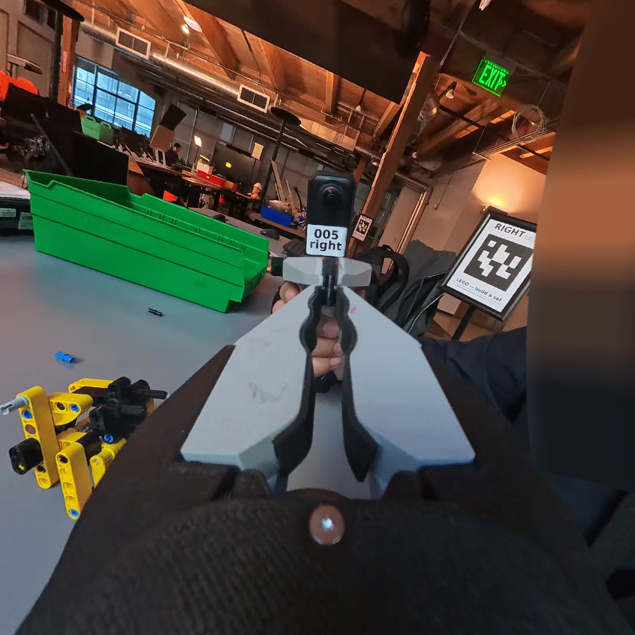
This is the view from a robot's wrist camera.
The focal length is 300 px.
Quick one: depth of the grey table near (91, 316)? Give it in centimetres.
32.8 centimetres
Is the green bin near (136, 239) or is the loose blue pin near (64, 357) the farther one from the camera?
the green bin
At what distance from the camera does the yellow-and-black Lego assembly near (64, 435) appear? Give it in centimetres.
16.9 centimetres
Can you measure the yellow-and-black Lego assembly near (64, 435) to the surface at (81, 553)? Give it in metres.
0.156 metres
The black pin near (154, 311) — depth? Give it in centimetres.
37.5 centimetres
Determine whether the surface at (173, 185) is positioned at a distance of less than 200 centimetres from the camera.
nope
